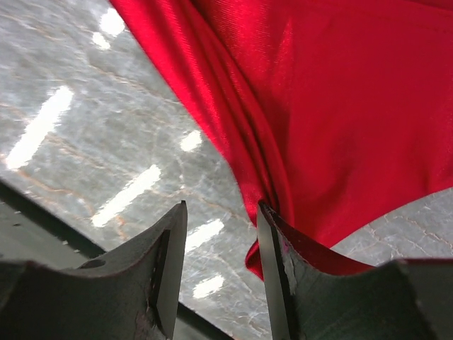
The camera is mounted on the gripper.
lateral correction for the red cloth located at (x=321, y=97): Right
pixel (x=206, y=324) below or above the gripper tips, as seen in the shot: Below
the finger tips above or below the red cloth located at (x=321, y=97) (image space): Below
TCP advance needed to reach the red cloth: 3.2 cm
